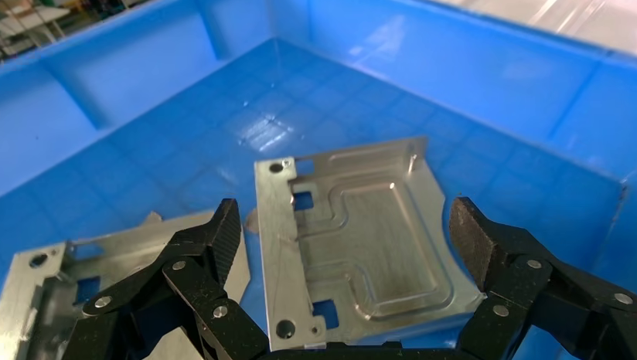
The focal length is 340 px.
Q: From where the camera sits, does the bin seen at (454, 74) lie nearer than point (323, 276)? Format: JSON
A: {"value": false}
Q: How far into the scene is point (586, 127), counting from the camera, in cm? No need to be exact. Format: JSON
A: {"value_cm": 25}
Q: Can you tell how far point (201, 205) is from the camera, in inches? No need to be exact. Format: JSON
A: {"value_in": 11}
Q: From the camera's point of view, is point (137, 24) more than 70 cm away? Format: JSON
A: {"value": false}
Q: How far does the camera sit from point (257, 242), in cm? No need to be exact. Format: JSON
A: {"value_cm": 24}
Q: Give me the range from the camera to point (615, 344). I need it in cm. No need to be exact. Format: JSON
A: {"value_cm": 8}
